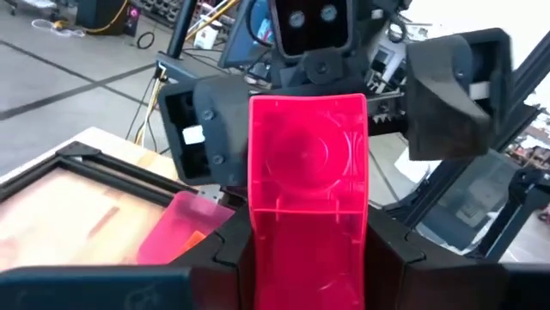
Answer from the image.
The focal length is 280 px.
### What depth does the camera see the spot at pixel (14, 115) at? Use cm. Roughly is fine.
189 cm

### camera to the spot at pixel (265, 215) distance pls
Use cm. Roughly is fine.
8 cm

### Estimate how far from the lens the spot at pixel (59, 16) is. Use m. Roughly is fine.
3.54 m

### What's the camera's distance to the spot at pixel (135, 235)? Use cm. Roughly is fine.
51 cm

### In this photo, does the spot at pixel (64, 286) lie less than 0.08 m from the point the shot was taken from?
Yes

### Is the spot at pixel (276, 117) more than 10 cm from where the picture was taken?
No

